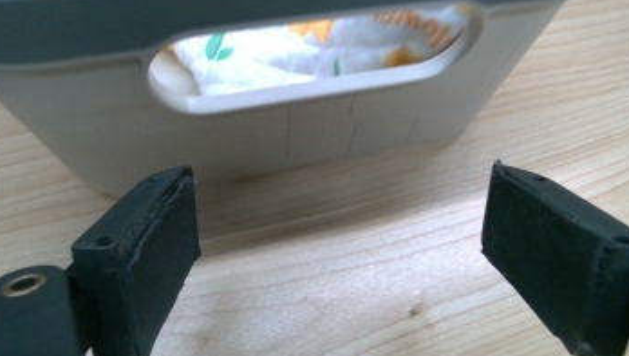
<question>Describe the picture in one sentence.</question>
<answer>Two black gripper fingers are in front of a grey container with a dark rim and an oval handle opening, through which a white item with orange and green print is visible, all on a light wood-grain surface.</answer>
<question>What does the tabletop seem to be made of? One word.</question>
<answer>Wood</answer>
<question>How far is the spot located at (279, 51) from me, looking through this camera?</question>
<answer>Approximately 0.150 m.</answer>
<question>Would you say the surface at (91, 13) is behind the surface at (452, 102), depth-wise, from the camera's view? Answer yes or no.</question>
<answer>No.</answer>
